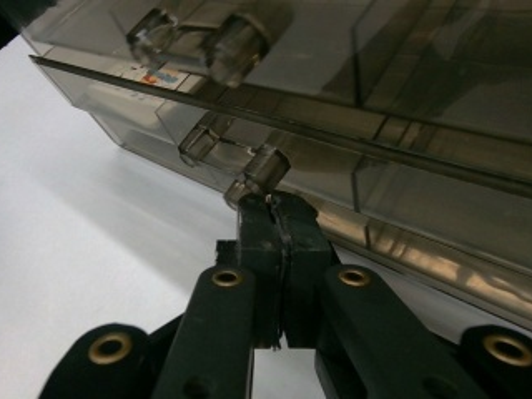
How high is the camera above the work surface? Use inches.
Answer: The camera is at 5.0 inches.
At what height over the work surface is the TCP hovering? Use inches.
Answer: The tips are 1.3 inches up.
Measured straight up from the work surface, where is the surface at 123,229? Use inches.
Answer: Its height is 0.0 inches.
